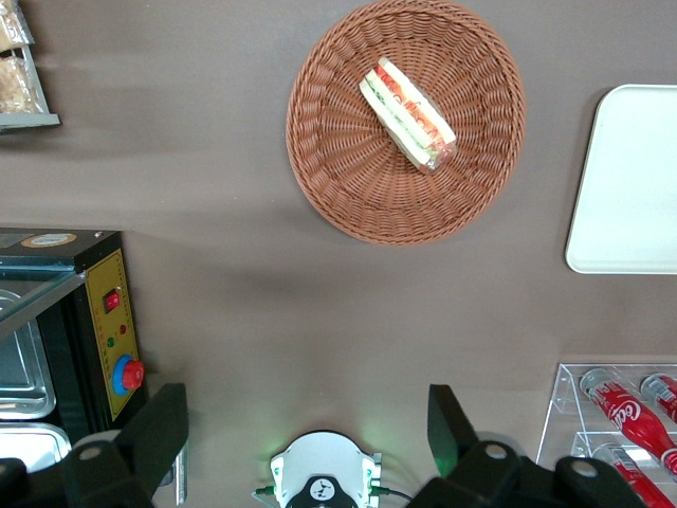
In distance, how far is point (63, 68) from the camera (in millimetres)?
524

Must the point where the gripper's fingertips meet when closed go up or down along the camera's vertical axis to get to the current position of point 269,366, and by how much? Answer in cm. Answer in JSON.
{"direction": "down", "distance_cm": 12.6}

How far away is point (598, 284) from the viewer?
639 millimetres

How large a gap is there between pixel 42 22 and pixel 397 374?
0.696 meters

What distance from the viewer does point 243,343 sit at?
0.668 m

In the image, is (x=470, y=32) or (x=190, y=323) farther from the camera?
(x=190, y=323)

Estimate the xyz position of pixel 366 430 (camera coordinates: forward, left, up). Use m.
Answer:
(0.732, -0.045, -0.305)

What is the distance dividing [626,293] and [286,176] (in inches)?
22.08

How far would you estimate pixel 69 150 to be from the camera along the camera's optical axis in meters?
0.560

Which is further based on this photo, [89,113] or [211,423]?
[211,423]

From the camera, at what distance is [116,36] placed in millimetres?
513

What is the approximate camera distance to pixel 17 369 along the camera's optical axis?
1.805ft

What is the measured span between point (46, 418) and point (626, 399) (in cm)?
85.6

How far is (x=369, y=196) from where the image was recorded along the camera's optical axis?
574 mm

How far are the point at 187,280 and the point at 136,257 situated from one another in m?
0.081

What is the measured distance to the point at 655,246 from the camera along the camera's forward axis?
61.6 centimetres

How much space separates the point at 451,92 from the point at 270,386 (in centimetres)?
53.4

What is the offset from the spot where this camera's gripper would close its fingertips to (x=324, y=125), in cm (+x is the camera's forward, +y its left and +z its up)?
(37.9, 1.1, 23.0)

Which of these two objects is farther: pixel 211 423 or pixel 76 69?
pixel 211 423

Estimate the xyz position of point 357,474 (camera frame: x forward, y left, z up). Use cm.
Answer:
(67.7, -2.6, -35.7)

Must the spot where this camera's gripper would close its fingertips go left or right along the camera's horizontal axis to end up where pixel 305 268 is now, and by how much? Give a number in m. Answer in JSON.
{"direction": "left", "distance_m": 0.043}

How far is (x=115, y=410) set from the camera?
588 millimetres

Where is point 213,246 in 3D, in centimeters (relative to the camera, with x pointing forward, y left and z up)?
(61.1, 19.1, 2.0)

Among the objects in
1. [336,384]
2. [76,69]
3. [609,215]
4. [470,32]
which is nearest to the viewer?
[470,32]

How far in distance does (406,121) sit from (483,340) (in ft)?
1.290

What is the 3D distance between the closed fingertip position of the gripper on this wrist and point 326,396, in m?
0.573

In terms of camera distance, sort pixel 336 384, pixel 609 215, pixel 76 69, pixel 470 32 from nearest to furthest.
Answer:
1. pixel 470 32
2. pixel 76 69
3. pixel 609 215
4. pixel 336 384
